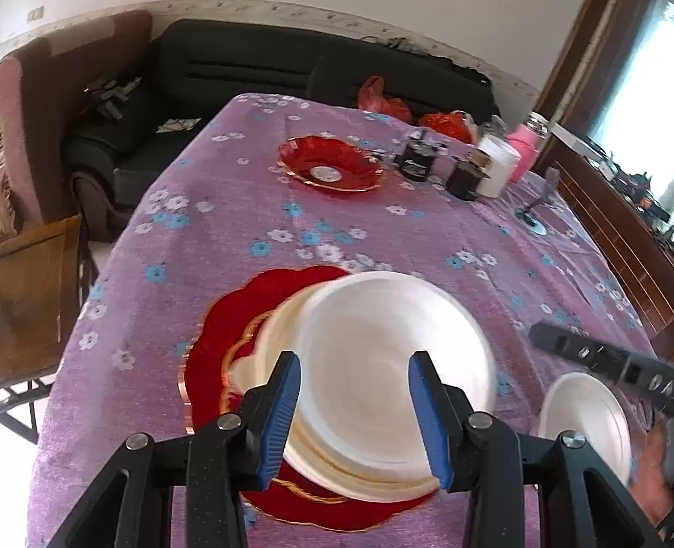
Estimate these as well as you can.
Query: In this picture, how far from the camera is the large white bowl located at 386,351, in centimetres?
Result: 20.0 cm.
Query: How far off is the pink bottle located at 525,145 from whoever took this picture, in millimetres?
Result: It's roughly 613 mm from the lens.
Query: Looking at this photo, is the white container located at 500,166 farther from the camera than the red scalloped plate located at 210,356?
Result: yes
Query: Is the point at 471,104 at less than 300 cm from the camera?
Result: yes
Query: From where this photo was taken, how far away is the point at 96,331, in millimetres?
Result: 212 mm.
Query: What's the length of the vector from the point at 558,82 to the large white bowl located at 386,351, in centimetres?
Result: It comes to 195.1 cm.
